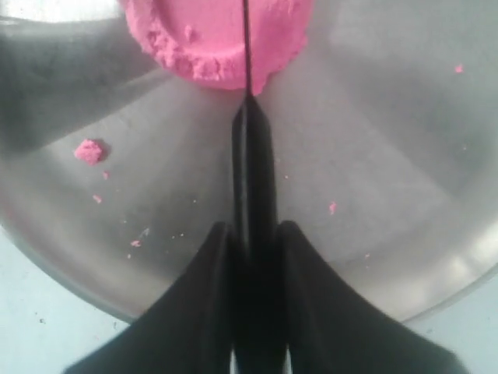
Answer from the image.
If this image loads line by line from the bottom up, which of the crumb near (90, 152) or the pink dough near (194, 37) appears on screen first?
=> the crumb
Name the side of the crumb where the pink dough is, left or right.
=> right
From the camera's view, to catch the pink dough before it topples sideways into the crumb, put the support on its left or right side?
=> left
